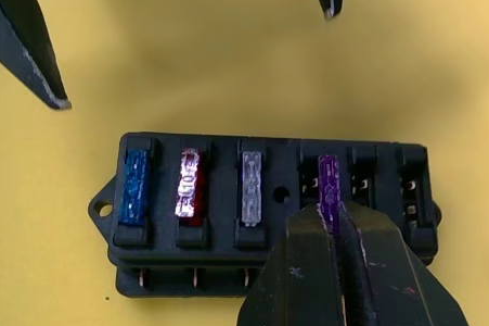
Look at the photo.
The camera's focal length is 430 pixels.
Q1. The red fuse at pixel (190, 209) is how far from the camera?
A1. It's 11.8 cm away.

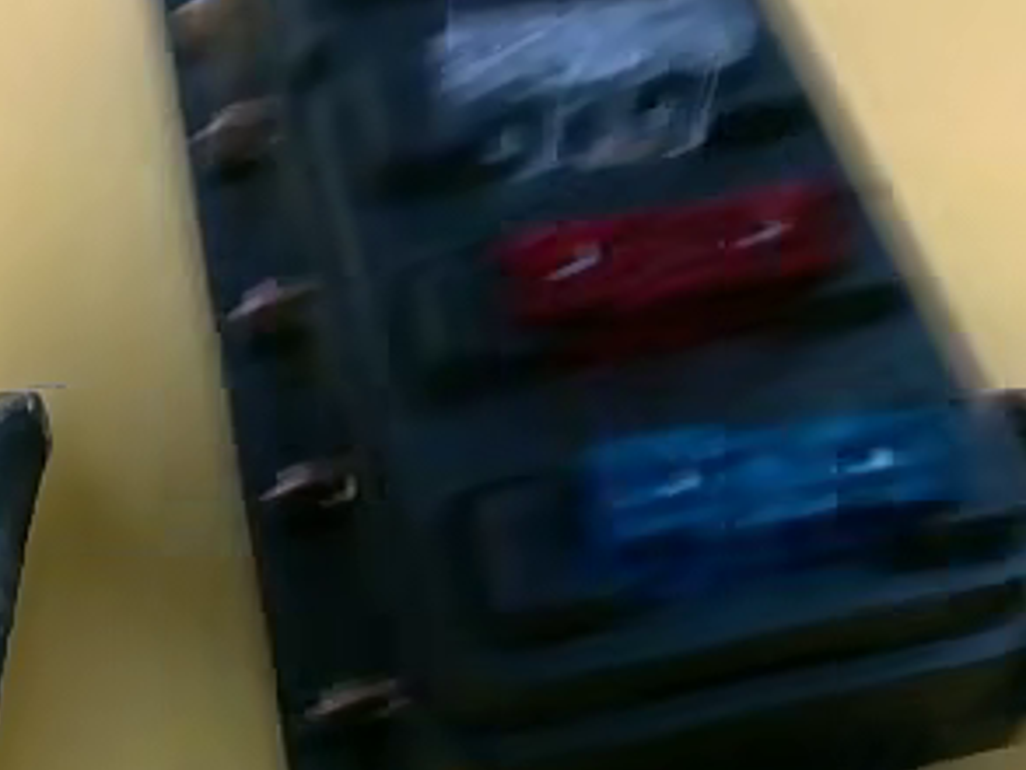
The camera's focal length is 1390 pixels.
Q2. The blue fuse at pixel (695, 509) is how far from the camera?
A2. It's 7.8 cm away.

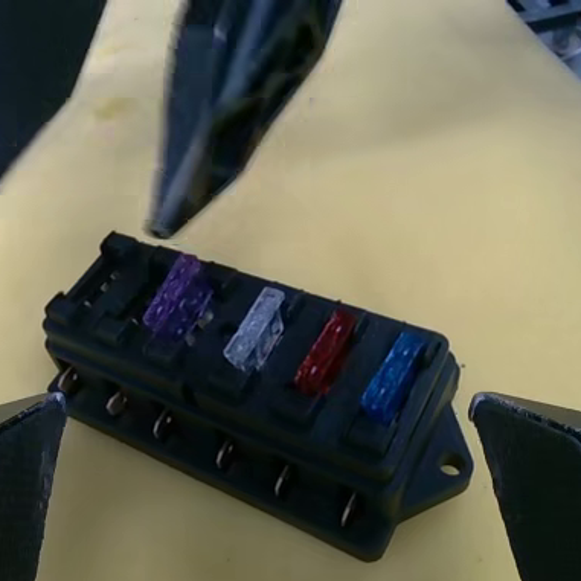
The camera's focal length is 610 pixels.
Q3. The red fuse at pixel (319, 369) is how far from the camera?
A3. It's 12.7 cm away.

